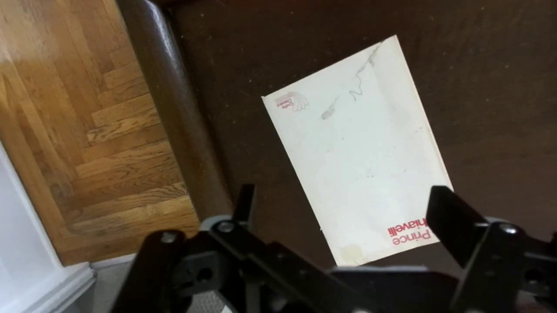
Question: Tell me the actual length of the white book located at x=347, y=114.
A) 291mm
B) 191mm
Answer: B

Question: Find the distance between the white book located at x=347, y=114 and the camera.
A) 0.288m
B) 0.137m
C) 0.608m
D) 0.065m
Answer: A

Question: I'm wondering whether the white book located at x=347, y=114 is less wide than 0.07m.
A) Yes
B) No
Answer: B

